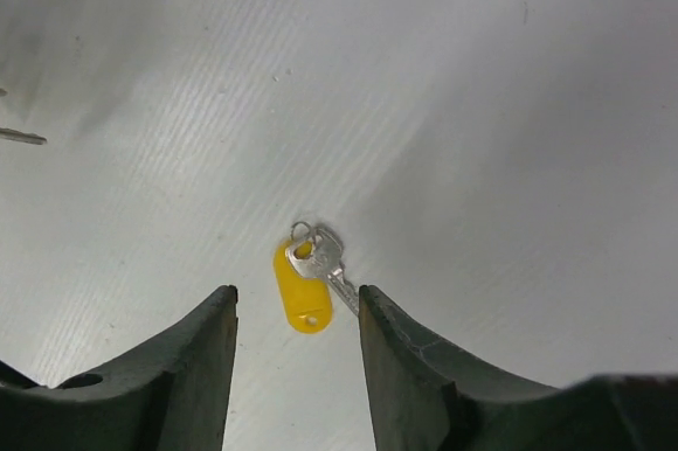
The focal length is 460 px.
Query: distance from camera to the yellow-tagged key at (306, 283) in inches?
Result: approx. 9 inches
